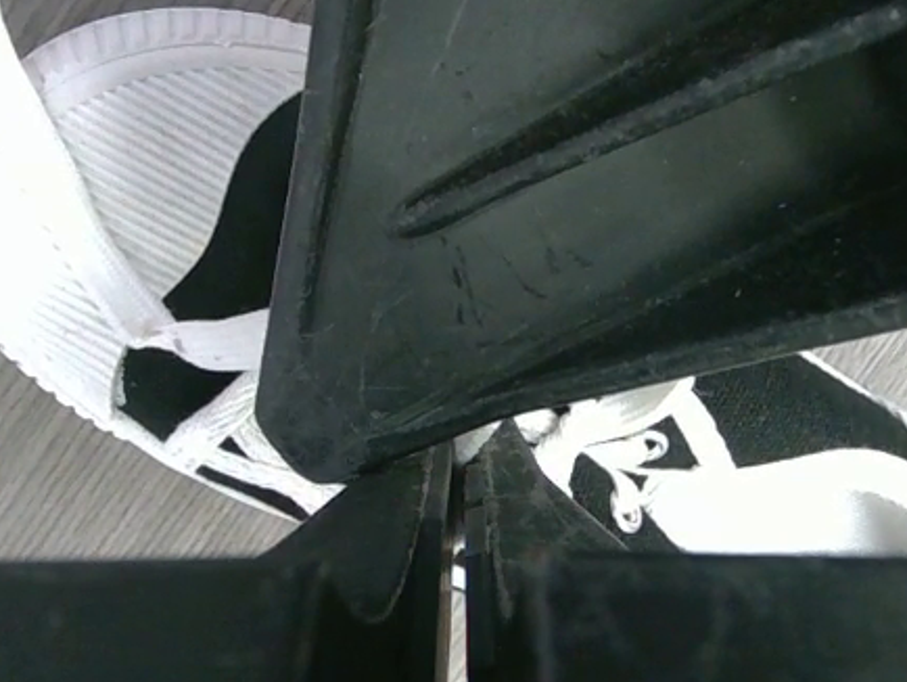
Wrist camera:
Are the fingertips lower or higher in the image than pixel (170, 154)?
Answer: lower
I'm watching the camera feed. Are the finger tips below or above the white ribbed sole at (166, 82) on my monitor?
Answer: below
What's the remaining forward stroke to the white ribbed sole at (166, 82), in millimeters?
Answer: 53 millimeters
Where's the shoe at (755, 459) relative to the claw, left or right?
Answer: right
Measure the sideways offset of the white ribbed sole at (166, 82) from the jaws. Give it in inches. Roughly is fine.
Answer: left 2 inches
